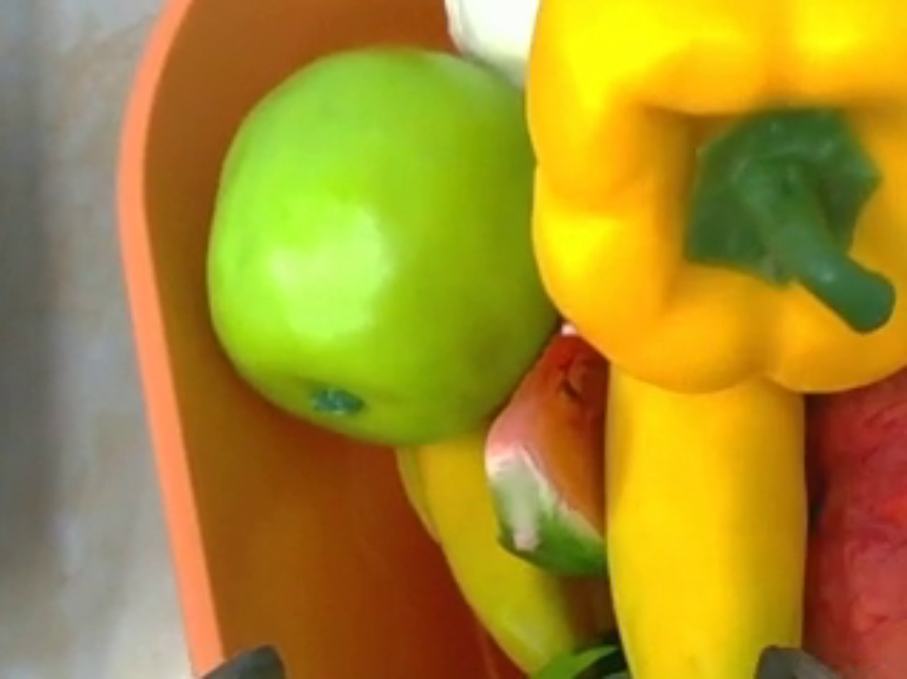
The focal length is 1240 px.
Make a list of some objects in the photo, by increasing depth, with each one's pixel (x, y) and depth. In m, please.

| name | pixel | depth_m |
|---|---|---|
| green apple | [372, 269] | 0.232 |
| yellow banana | [537, 617] | 0.268 |

